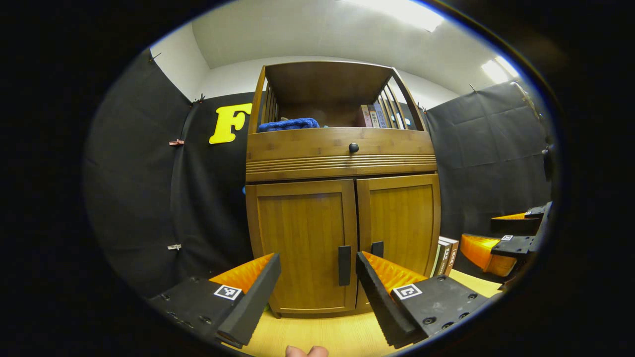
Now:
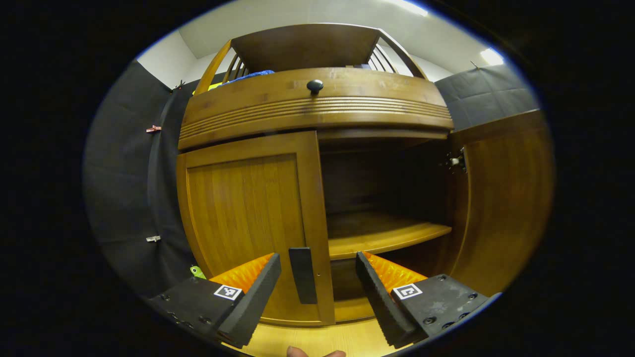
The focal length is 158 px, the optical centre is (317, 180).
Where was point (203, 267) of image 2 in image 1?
hidden
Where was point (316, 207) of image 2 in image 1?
[352, 223]
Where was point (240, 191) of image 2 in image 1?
[304, 214]
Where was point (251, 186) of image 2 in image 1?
[313, 211]
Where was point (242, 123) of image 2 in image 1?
[305, 169]
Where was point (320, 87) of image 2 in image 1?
[357, 149]
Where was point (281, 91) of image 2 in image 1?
[329, 147]
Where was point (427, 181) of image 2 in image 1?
hidden
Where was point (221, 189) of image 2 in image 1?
[289, 213]
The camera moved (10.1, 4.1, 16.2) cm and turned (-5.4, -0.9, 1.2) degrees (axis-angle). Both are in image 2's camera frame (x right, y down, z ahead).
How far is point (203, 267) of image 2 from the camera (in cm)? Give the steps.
Same point in image 1: hidden, so can't triangulate
Depth by eye ≈ 22.9 cm
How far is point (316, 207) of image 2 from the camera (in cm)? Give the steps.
Same point in image 1: (352, 223)
Lens distortion: too large to triangulate
Depth by eye ≈ 23.7 cm
